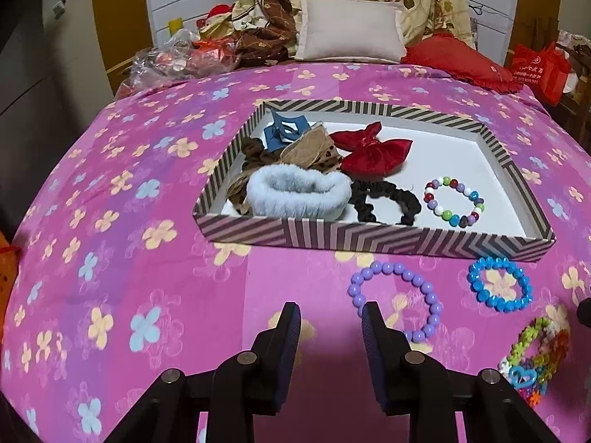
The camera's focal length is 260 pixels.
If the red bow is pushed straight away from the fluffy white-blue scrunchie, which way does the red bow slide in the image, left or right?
Right.
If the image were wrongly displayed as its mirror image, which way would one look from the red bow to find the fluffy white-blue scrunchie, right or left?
Right.
